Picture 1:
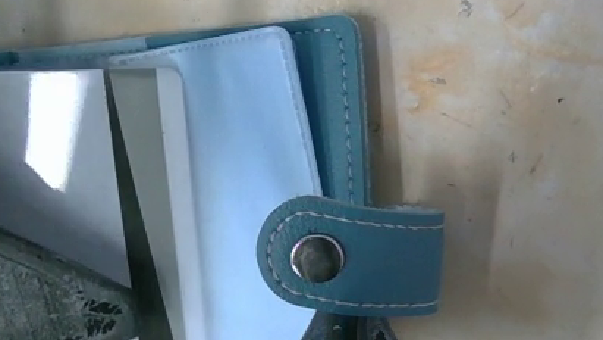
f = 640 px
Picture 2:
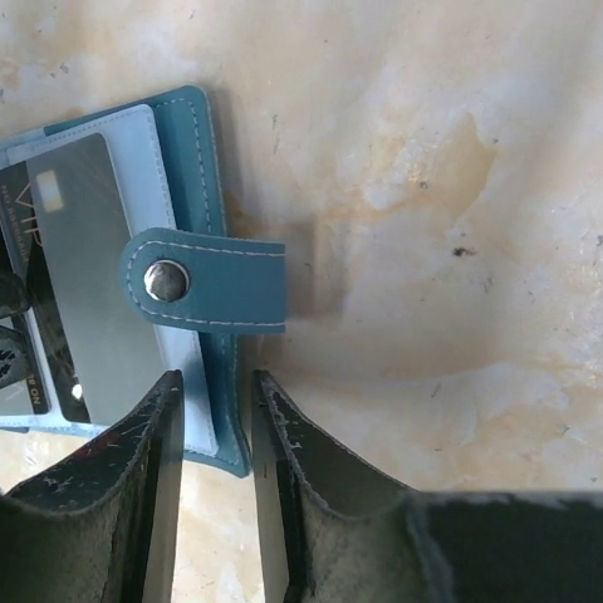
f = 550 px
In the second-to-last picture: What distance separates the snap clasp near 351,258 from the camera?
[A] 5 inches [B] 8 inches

A

